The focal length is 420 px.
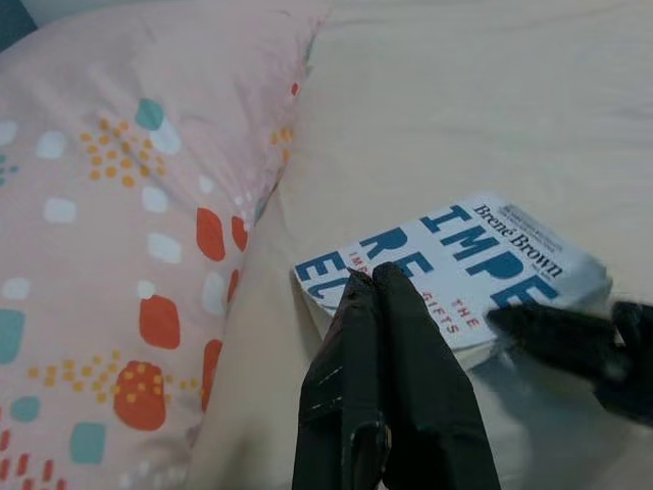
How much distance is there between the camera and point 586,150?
412 millimetres

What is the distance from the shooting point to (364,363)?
69 mm

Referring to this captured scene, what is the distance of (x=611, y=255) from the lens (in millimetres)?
324

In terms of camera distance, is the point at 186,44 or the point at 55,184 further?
the point at 186,44

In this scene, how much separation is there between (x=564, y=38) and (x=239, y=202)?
1.711 ft

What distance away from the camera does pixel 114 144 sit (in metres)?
0.279

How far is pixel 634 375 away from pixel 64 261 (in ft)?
1.049

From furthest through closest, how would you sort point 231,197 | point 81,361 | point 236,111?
1. point 236,111
2. point 231,197
3. point 81,361

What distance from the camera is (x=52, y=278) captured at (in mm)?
225

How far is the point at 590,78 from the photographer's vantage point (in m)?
0.495

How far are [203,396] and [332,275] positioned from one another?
0.130 metres

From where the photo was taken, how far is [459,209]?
36.9 cm

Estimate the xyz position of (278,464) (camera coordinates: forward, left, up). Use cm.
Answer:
(26.4, 3.3, -14.1)

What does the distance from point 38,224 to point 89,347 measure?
0.273 ft

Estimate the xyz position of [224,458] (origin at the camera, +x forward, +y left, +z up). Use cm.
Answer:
(27.0, 6.8, -14.1)

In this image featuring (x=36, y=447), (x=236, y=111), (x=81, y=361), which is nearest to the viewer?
(x=36, y=447)

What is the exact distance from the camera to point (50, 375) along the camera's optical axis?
202mm

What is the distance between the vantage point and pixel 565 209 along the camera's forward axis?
362 mm

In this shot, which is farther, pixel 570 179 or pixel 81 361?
pixel 570 179

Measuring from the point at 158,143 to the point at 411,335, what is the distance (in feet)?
0.879

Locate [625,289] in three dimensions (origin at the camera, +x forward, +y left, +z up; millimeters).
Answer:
(302, -217, -34)

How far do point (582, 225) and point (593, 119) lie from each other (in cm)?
16.5

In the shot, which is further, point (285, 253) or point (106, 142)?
point (285, 253)
